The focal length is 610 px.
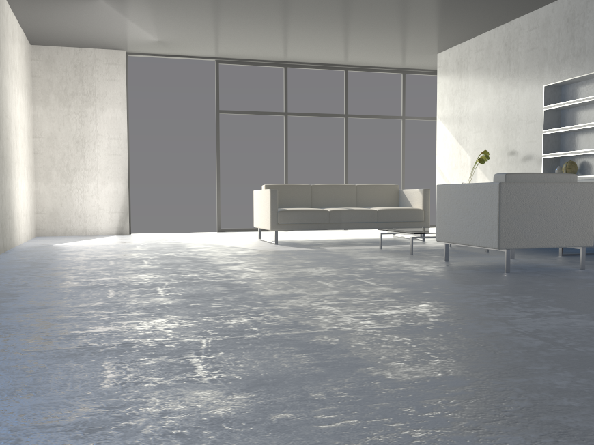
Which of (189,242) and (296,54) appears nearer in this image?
(189,242)

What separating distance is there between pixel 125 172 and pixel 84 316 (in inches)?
235

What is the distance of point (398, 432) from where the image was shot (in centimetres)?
128

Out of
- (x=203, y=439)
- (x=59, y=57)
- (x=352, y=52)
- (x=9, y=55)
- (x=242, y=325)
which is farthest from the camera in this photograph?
(x=352, y=52)

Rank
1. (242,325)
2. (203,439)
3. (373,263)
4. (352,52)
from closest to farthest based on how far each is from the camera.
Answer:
(203,439)
(242,325)
(373,263)
(352,52)

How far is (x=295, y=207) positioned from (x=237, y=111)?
7.87ft

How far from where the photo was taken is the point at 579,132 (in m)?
6.33

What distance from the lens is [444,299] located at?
2968mm

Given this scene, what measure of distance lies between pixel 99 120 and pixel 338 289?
19.2 feet

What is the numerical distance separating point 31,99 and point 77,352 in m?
6.72

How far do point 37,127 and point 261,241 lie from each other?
346 centimetres

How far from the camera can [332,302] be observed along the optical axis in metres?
2.87

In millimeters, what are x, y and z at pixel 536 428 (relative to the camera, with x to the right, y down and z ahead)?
(517, 444, 1311)

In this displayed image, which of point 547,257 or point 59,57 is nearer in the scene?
point 547,257

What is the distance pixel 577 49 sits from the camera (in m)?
6.04

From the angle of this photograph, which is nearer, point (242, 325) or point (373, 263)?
point (242, 325)

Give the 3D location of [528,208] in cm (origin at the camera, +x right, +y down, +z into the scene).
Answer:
(152, -9, 401)

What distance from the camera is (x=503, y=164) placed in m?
7.18

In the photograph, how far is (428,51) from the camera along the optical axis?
8.44 metres

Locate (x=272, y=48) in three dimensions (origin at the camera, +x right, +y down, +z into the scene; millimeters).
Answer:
(-335, -2333, 8143)

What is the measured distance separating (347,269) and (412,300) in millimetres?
1301

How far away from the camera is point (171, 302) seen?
2873mm

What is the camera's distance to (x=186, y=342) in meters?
2.08
